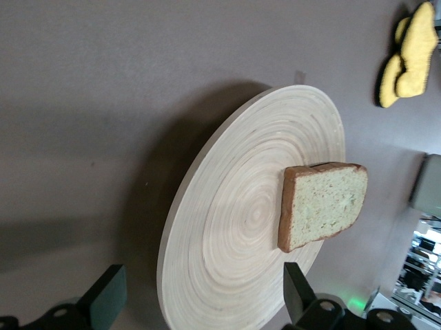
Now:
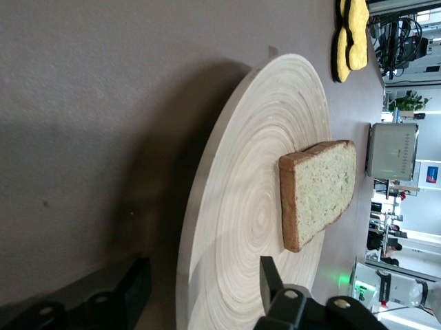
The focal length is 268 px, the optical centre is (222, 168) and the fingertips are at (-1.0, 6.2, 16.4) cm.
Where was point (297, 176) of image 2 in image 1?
[297, 187]
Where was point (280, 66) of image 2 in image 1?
[289, 93]
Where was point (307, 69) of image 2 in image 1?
[321, 98]
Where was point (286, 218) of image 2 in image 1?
[282, 221]
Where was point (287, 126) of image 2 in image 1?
[297, 143]
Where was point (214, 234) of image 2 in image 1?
[206, 213]
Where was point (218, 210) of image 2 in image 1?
[211, 196]
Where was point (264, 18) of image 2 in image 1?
[295, 46]
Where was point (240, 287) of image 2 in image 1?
[224, 264]
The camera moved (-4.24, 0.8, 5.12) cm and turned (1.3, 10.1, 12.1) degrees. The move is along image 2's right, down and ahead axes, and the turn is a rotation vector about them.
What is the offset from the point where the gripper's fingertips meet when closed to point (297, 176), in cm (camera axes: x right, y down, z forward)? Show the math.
Same point in image 1: (297, 187)
Lens distortion: small
Without the rotation = (297, 187) rotated by (-1.3, -10.1, -12.1) degrees = (251, 182)
Shift in x = 251 - 297 = -46 px
Pixels from centre = 251 - 222 = 29 px
Depth = (focal length * move right - pixels from centre * move ahead) / shift = (268 * (-4.24) - 29 * 5.12) / (-46) = (-1136.32 - 148.48) / (-46) = -1284.8 / (-46) = 27.9 cm
Right of the camera = (x - centre x) * depth / focal length = (297 - 222) * 27.9 / 268 = 7.8 cm
Down from the camera = (y - centre y) * depth / focal length = (176 - 168) * 27.9 / 268 = 0.8 cm
Offset = (right, down, depth) - fingertips = (7.8, 0.8, 27.9) - (-1.0, 6.2, 16.4) = (8.8, -5.4, 11.5) cm
Would closing now pinch that exact spot? no
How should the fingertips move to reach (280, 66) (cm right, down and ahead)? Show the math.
Same point in image 1: (289, 93)
Lens distortion: small
Without the rotation = (289, 93) rotated by (-1.3, -10.1, -12.1) degrees = (225, 94)
Shift in x = 225 - 280 = -55 px
Pixels from centre = 225 - 222 = 3 px
Depth = (focal length * move right - pixels from centre * move ahead) / shift = (268 * (-4.24) - 3 * 5.12) / (-55) = (-1136.32 - 15.36) / (-55) = -1151.68 / (-55) = 20.9 cm
Right of the camera = (x - centre x) * depth / focal length = (280 - 222) * 20.9 / 268 = 4.5 cm
Down from the camera = (y - centre y) * depth / focal length = (66 - 168) * 20.9 / 268 = -8.0 cm
Offset = (right, down, depth) - fingertips = (4.5, -8.0, 20.9) - (-1.0, 6.2, 16.4) = (5.5, -14.2, 4.5) cm
Would closing now pinch that exact spot? no
